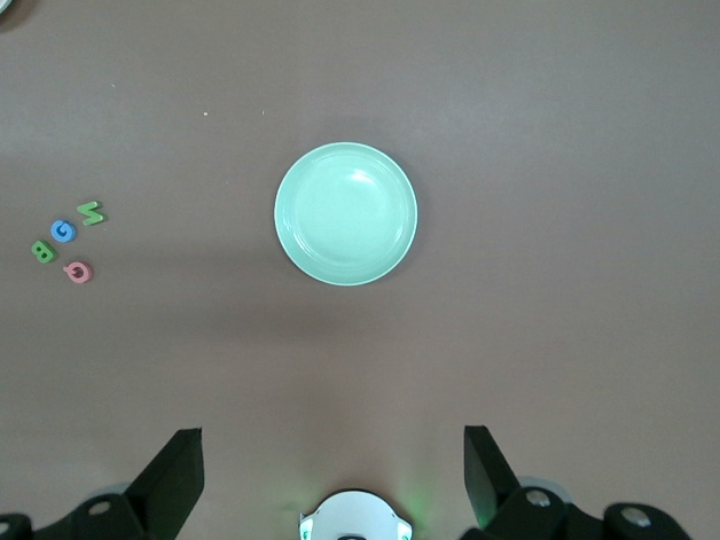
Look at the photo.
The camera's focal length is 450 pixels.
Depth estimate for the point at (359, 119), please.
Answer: Its depth is about 61.2cm.
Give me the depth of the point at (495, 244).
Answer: It's about 63.9cm away.
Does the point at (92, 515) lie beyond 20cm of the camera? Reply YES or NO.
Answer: NO.
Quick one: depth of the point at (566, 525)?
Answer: Close to 9.7cm.
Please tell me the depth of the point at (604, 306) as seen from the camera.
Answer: That's 65.0cm.
